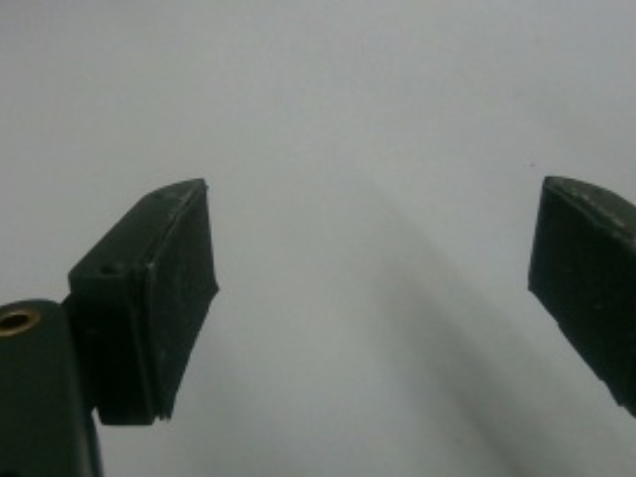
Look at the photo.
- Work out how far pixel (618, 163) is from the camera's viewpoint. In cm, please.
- ~16.2 centimeters.
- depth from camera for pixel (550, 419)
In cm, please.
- ~13.1 centimeters.
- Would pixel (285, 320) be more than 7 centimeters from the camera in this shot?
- Yes.
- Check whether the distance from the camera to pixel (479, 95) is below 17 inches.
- Yes.
